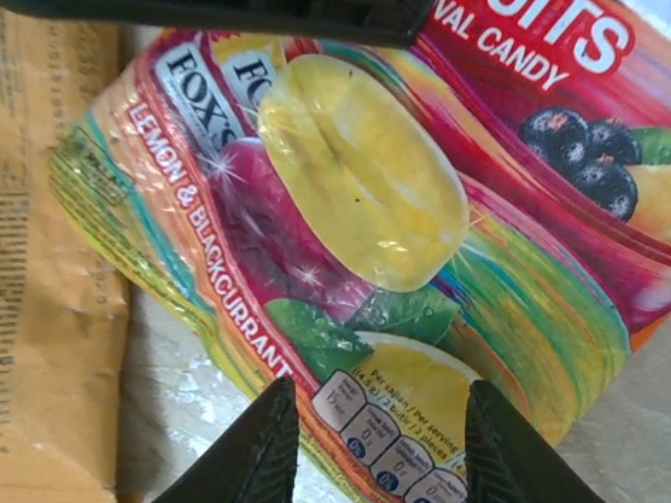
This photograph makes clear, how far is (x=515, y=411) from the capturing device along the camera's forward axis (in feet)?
0.269

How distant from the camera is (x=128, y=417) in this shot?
0.491ft

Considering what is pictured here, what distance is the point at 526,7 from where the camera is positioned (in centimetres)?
10.0

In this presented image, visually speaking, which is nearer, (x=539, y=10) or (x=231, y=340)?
(x=539, y=10)

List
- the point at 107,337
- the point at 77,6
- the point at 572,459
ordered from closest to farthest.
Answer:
the point at 77,6, the point at 572,459, the point at 107,337

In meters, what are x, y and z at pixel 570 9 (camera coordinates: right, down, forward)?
(0.044, -0.045, 0.098)

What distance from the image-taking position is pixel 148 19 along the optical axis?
6.8 cm

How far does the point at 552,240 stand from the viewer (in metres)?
0.098

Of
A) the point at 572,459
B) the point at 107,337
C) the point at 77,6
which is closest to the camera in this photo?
the point at 77,6

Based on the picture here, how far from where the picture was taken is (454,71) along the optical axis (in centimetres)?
10.2

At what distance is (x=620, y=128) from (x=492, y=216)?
2.8 centimetres

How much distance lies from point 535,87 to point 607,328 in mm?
46

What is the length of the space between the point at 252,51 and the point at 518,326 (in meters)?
0.076

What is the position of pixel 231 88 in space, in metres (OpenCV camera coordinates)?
(-0.022, -0.034, 0.118)

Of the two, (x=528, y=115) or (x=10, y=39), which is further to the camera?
(x=10, y=39)

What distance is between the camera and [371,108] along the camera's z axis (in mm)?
106

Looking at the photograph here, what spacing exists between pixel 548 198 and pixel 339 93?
4.4 cm

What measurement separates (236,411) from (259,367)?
0.027 m

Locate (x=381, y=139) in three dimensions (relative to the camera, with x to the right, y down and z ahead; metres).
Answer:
(0.009, -0.021, 0.105)

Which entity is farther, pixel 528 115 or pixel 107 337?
pixel 107 337

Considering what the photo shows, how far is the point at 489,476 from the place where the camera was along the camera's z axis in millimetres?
79

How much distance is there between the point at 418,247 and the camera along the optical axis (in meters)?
0.103

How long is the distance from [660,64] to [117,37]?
0.137m
